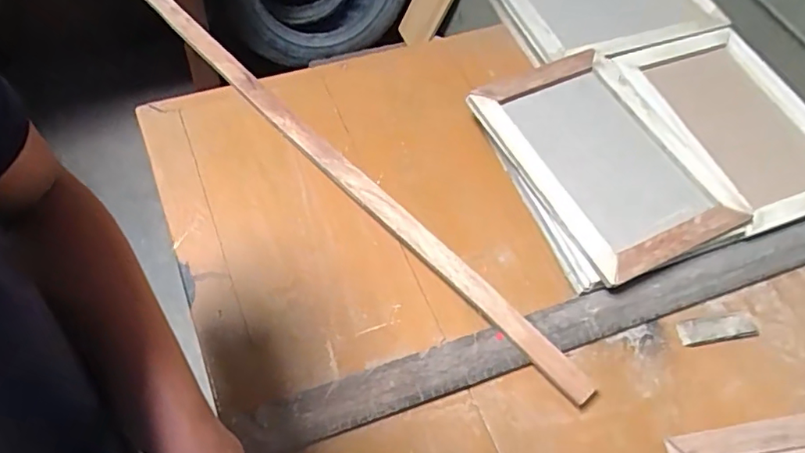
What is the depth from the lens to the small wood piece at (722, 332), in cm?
61.6
